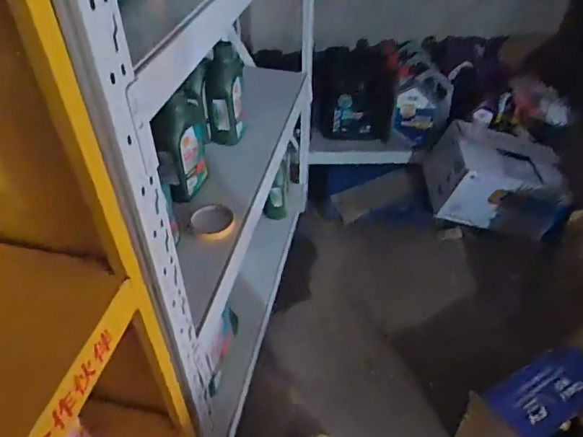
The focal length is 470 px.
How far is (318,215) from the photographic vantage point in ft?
6.267

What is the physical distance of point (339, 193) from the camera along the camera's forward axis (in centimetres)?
191.3

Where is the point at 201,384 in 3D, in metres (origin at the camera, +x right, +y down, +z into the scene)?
(-0.144, 0.267, 0.762)

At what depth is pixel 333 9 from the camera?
1916mm

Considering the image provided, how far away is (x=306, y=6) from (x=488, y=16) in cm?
59.2

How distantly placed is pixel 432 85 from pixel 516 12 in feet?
1.256

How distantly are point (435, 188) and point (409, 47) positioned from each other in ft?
1.809

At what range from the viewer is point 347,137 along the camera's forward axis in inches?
73.53

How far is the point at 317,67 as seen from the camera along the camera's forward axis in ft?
6.722

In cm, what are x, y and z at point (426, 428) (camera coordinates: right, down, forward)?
(28.2, 44.1, 99.5)

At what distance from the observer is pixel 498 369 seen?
89.3 centimetres

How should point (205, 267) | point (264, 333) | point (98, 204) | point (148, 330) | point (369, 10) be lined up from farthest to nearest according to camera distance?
point (369, 10) → point (264, 333) → point (205, 267) → point (148, 330) → point (98, 204)

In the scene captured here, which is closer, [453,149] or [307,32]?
[307,32]

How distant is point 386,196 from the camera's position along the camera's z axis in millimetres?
1847

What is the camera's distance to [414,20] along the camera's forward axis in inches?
67.98

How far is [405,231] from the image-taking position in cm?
179.2

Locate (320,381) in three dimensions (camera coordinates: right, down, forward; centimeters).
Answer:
(6.9, 39.3, 114.1)

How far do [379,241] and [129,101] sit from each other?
1.456 meters

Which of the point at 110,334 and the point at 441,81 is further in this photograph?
the point at 441,81

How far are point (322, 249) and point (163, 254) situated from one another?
4.316 ft

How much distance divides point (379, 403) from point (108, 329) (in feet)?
2.520

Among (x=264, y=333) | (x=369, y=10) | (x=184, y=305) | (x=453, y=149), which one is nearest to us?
(x=184, y=305)

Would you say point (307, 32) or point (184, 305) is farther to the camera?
point (307, 32)
